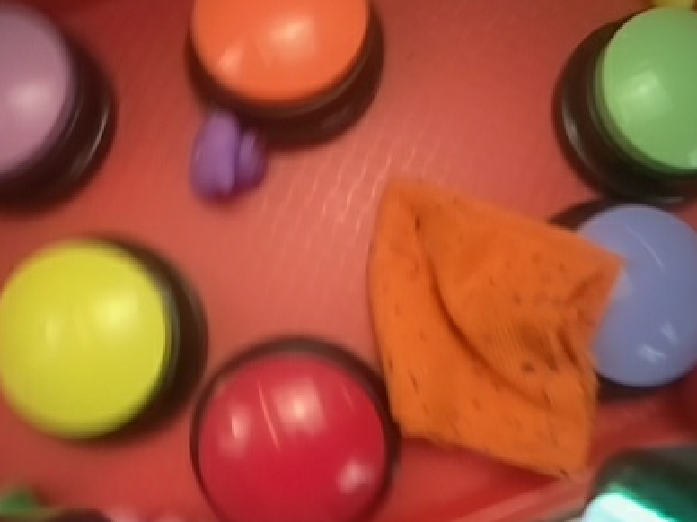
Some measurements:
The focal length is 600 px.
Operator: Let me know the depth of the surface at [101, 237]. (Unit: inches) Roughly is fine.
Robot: ~10 in
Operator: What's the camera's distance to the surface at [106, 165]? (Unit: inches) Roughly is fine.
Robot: ~11 in
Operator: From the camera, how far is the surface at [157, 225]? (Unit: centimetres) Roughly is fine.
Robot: ~26 cm
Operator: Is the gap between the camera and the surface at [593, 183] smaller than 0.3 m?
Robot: yes
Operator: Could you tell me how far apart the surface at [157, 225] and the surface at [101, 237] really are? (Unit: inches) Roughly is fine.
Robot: ~1 in
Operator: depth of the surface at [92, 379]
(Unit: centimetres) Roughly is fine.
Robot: ~23 cm
